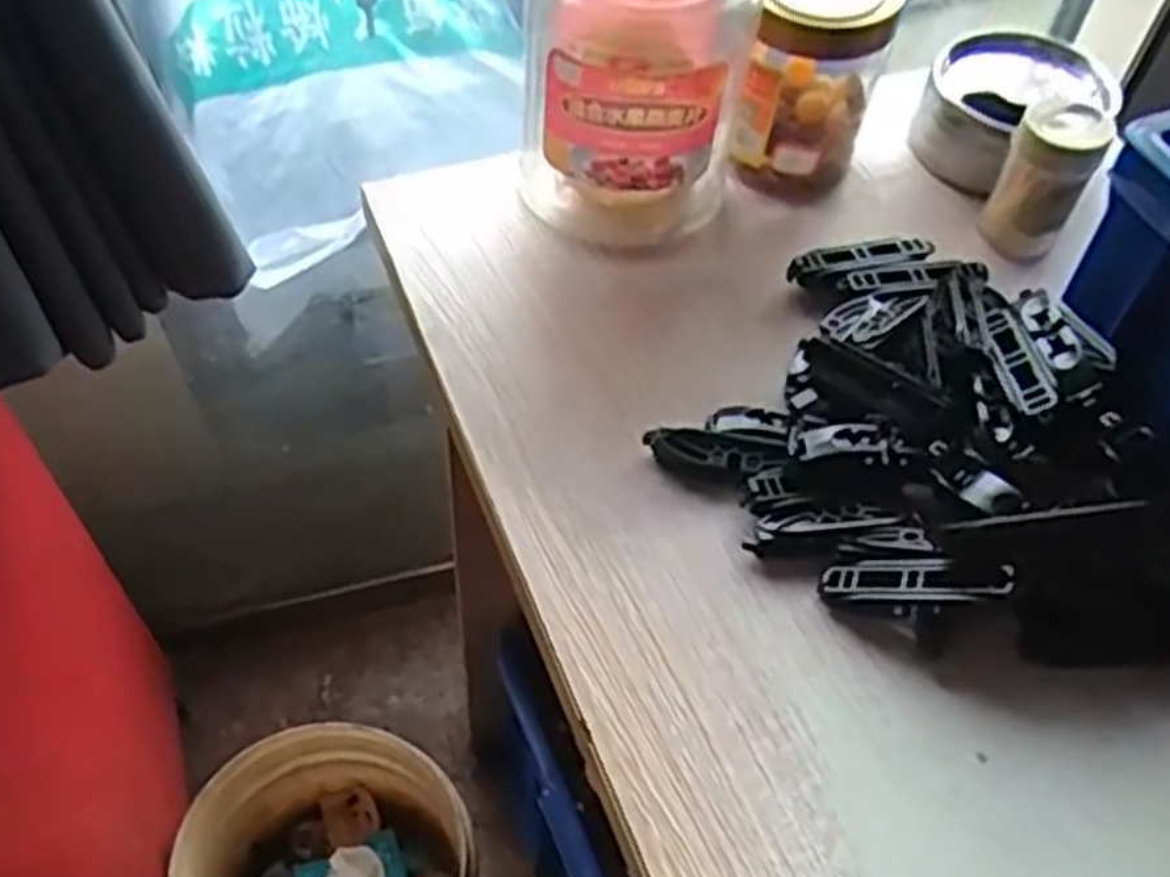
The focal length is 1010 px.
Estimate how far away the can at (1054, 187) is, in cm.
55.3
